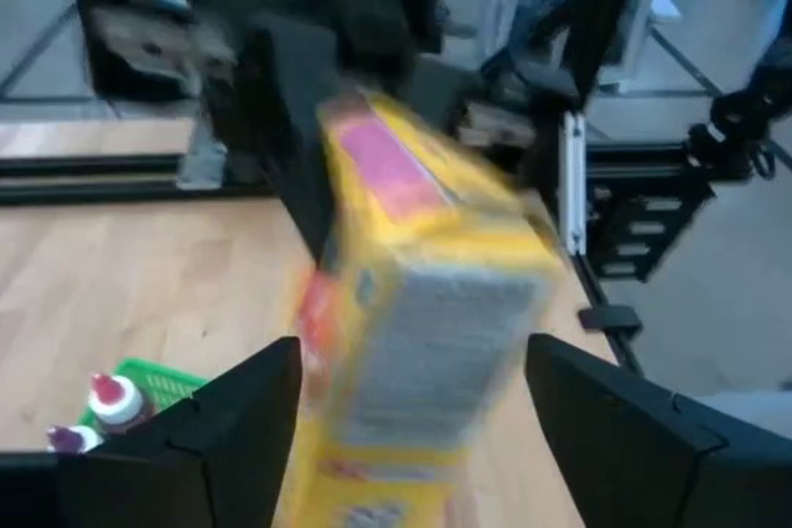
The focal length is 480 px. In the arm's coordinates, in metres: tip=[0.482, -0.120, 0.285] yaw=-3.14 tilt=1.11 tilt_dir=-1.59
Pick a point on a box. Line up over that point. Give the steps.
Box: at (411, 294)
Where the gripper would land: (411, 351)
Error right in the image ≈ -0.003 m
Error up in the image ≈ -0.005 m, after correcting for the viewing angle (in raw pixels, the point is above the landing spot)
Image right, in the arm's axes = (cos(yaw), sin(yaw)) = (cos(-3.14), sin(-3.14)) = (-1.000, -0.002)
Image up, in the arm's axes = (-sin(yaw), cos(yaw)) = (0.002, -1.000)
Move = error right × image right + error up × image up = -0.003 × (-1.000, -0.002) + (-0.005) × (0.002, -1.000) = (0.003, 0.005) m
New position = tip + move = (0.482, -0.120) + (0.003, 0.005) = (0.485, -0.115) m
Length of the move = √(0.003² + 0.005²) = 0.006 m
Lined up before the move (within 0.02 m)? 0.006 < 0.02, so yes
